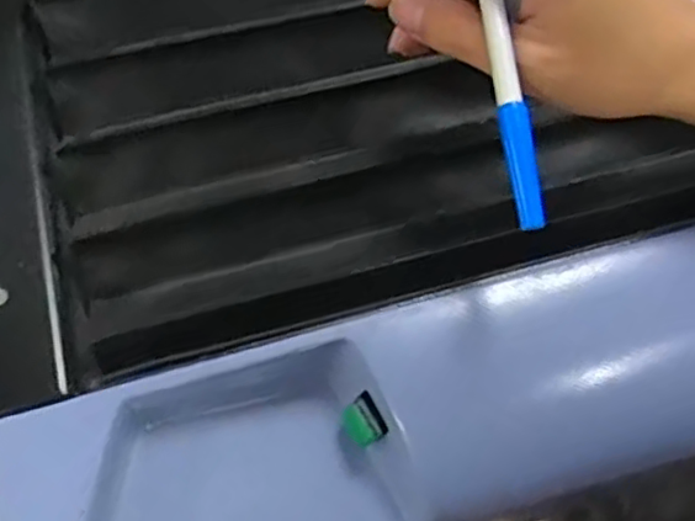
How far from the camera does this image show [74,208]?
365mm

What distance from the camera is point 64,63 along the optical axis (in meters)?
0.397

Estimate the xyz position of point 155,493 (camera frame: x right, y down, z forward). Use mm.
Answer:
(-76, 93, 329)

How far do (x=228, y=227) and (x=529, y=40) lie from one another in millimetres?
158

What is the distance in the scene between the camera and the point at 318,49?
402 mm

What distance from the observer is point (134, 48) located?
40.6cm

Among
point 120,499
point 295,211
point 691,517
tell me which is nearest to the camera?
point 120,499

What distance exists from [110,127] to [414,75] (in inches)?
5.84

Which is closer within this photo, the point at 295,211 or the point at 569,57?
the point at 569,57

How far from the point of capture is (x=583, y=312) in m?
0.349

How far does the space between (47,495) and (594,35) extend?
263 millimetres

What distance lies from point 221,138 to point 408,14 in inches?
4.47

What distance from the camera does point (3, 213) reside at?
35.3 centimetres

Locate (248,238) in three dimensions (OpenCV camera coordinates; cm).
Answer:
(-4.5, -1.1, 37.0)

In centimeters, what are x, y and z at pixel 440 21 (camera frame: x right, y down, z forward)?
(3.8, -9.5, 31.1)

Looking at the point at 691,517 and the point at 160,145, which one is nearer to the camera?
the point at 160,145

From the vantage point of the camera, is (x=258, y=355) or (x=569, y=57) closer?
(x=569, y=57)

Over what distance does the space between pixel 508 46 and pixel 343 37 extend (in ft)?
0.413

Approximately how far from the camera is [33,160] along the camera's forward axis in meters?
0.368

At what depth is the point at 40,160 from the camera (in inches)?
14.56

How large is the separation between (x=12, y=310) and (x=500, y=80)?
216mm

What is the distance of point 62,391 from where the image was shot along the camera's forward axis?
32.0cm

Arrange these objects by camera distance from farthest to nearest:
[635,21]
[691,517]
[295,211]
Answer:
[691,517]
[295,211]
[635,21]
